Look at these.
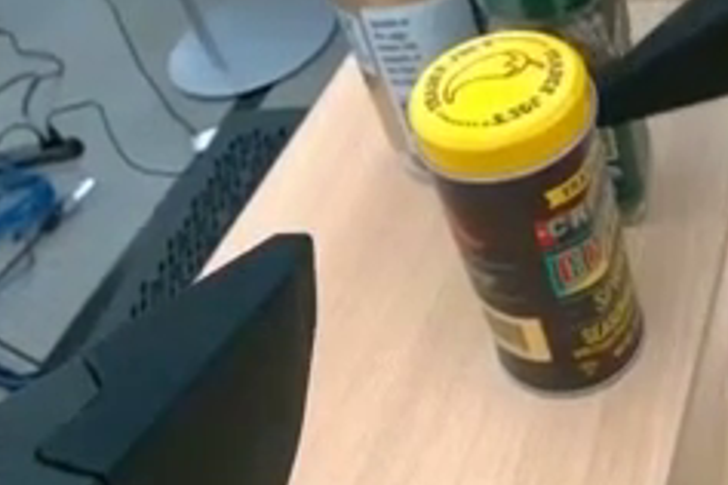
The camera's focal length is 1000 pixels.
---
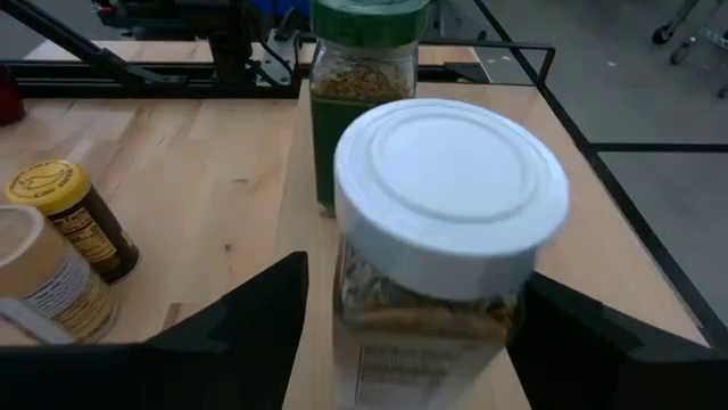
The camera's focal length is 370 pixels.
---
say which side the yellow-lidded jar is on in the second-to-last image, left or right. right
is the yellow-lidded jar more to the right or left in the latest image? left
